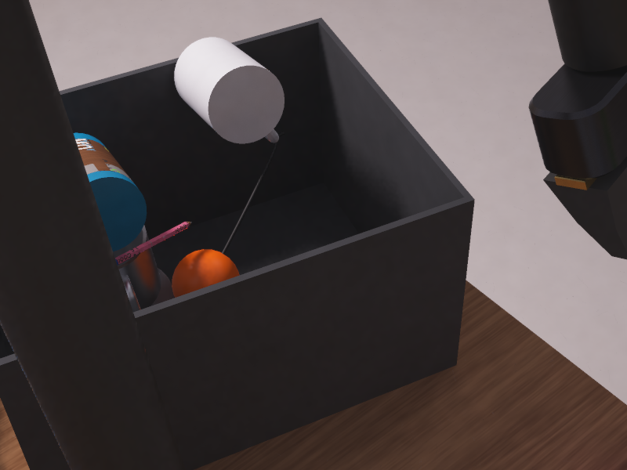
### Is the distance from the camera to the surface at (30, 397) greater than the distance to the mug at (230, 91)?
no

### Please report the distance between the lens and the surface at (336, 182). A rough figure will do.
1143 mm

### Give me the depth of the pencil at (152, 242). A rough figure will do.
918 mm

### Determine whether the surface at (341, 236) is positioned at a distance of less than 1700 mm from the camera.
yes

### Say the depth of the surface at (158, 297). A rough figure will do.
1002 mm

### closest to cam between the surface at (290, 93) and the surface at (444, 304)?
the surface at (444, 304)

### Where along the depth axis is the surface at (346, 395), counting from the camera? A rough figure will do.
952 mm

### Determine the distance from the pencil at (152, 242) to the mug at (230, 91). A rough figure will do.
151 mm

